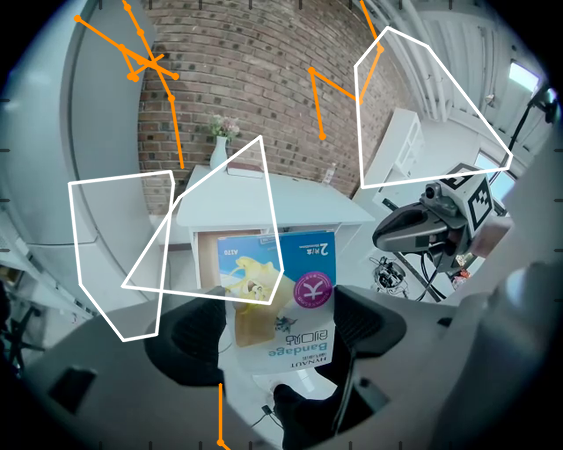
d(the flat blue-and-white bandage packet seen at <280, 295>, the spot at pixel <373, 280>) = 204.3 centimetres
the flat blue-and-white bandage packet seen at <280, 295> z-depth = 8.2 centimetres
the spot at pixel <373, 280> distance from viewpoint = 151.7 centimetres
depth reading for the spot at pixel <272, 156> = 98.5 centimetres
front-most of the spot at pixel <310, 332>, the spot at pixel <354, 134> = the spot at pixel <310, 332>
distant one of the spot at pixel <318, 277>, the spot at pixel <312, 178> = the spot at pixel <312, 178>
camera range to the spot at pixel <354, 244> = 172.5 centimetres
